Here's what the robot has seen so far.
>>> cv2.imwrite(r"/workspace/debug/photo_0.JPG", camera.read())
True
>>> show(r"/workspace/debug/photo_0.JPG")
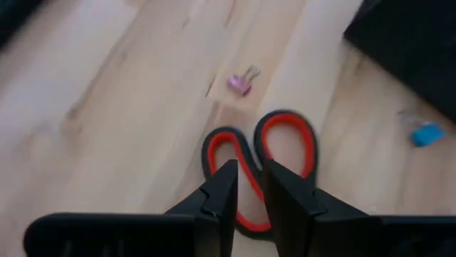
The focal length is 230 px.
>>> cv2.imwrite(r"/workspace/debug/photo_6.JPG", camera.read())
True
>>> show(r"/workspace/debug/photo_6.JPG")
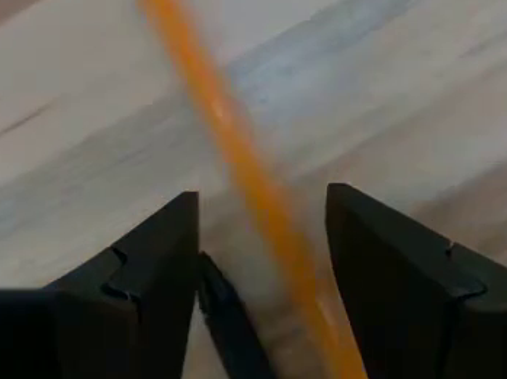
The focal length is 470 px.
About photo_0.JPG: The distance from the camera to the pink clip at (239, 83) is 0.17 m.
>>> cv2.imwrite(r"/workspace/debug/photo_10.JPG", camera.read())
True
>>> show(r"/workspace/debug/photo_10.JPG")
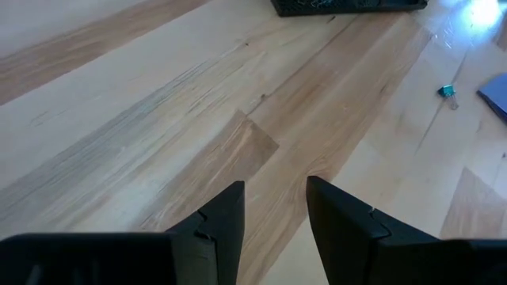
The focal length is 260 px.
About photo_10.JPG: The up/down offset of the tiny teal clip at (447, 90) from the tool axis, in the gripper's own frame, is 0.02 m up.
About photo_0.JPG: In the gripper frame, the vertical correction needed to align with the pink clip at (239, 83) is 0.03 m up.
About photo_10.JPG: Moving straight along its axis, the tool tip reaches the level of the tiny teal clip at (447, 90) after 0.16 m.
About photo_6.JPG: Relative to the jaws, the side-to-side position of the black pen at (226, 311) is 0.01 m to the left.
